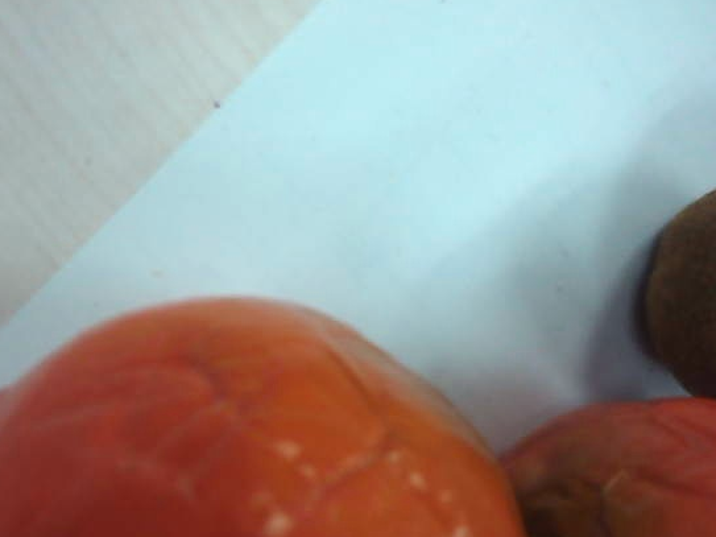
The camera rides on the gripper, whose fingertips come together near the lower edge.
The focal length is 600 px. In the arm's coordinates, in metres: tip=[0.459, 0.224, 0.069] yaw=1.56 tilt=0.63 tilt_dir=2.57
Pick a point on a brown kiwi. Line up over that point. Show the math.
Brown kiwi: pixel (692, 290)
Where the gripper would land: (218, 464)
Gap right in the picture: about 0.101 m
Gap up in the picture: about 0.038 m
Picture right, in the arm's axes = (cos(yaw), sin(yaw)) = (cos(1.56), sin(1.56)) = (0.011, 1.000)
Picture up, in the arm's axes = (-sin(yaw), cos(yaw)) = (-1.000, 0.011)
Move = gap right * picture right + gap up * picture up = 0.101 * (0.011, 1.000) + 0.038 * (-1.000, 0.011) = (-0.037, 0.101) m
New position = tip + move = (0.459, 0.224) + (-0.037, 0.101) = (0.422, 0.325) m
Length of the move = sqrt((-0.037)^2 + 0.101^2) = 0.108 m
Lined up to begin with (within 0.02 m)? 0.108 >= 0.02, so no
